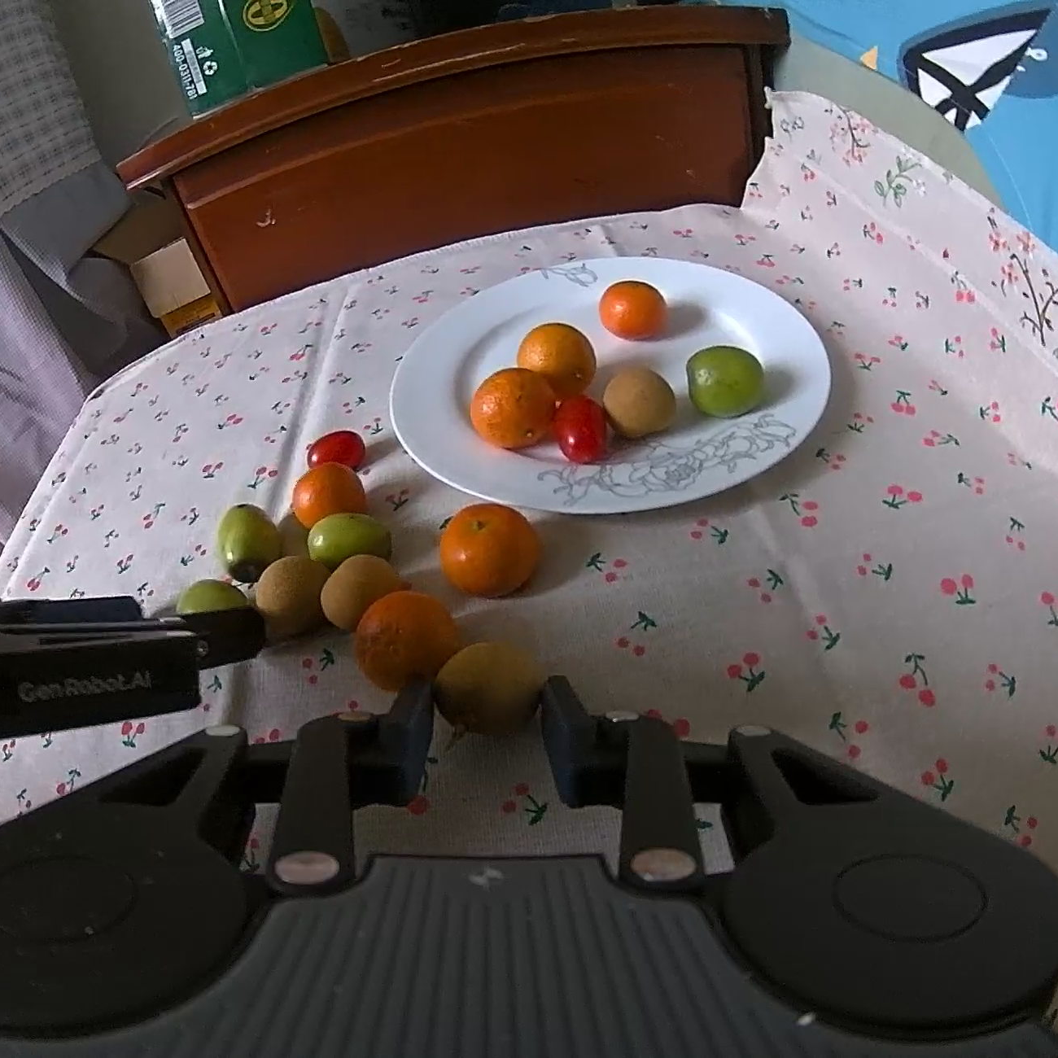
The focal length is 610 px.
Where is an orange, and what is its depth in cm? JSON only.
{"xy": [404, 639], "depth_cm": 17.6}
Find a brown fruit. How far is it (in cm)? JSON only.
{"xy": [488, 685], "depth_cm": 14.1}
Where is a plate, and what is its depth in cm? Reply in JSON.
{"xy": [778, 316], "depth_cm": 25.9}
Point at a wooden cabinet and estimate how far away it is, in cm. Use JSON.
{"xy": [460, 163], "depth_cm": 36.6}
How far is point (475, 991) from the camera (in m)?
0.04
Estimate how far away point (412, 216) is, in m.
0.40
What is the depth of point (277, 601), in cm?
20.1
